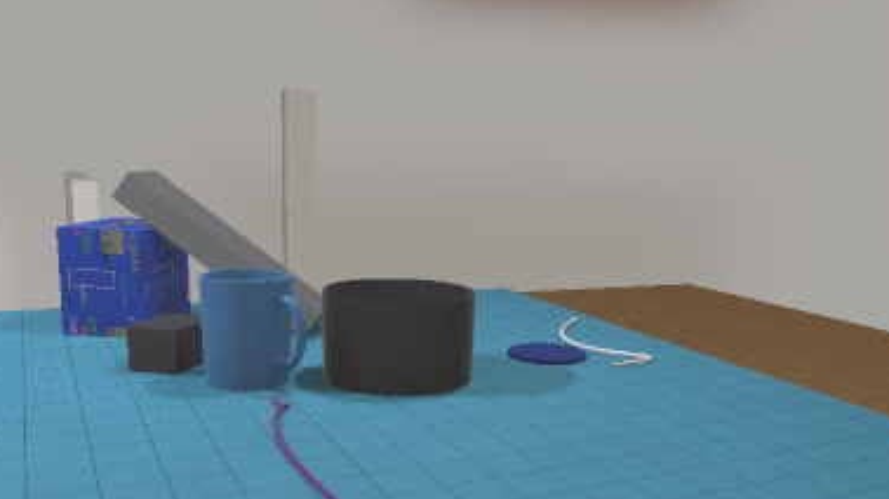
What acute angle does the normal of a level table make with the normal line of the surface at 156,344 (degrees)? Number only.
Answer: 90
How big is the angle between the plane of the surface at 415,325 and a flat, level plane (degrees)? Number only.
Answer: 90
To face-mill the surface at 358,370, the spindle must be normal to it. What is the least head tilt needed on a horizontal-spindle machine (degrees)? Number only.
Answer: 1
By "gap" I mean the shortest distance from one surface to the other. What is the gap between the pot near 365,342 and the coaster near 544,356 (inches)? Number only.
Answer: 2.8
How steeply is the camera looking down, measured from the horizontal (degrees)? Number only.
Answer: 7
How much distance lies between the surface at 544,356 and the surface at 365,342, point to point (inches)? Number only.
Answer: 9.1
